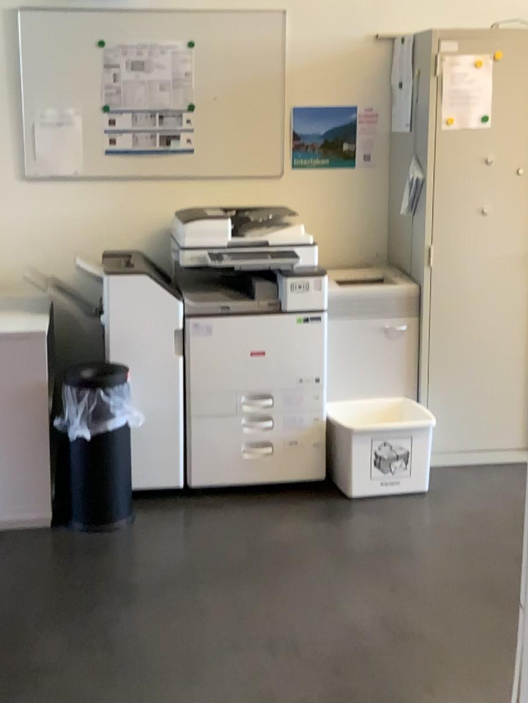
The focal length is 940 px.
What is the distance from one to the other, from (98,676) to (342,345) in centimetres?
185

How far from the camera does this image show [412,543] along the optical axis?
3548mm

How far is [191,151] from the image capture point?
4.26m

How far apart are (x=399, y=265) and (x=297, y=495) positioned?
3.76ft

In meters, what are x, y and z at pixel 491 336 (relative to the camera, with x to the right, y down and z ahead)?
(1.01, -0.07, 4.23)

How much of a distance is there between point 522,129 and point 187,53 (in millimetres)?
1514

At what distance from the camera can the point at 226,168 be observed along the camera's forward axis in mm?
4323

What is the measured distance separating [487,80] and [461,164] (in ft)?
1.21

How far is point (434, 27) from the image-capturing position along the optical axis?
426cm

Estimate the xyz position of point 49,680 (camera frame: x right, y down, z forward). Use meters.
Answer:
(-0.60, 0.92, 2.68)

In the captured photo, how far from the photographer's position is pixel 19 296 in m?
3.99

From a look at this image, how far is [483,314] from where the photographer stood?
13.7 feet

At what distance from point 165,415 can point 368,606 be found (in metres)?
1.16

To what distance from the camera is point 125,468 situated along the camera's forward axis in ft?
12.0

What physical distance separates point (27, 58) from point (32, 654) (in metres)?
2.51

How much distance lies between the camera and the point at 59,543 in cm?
353

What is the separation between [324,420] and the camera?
395 centimetres

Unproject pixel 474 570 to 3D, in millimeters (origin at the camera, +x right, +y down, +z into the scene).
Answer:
(719, 747, 3344)
